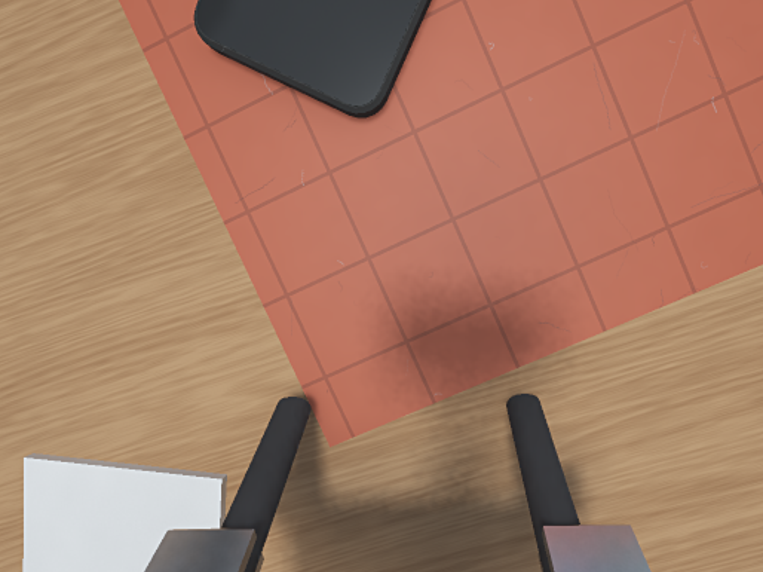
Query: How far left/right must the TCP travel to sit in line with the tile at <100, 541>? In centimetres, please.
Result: Left 12.6 cm
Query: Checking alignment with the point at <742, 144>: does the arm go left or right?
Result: Right
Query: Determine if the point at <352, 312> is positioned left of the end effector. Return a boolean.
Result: True
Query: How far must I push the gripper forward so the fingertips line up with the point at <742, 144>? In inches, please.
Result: 1.4 in
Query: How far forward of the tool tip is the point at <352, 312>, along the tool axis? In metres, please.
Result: 0.019 m
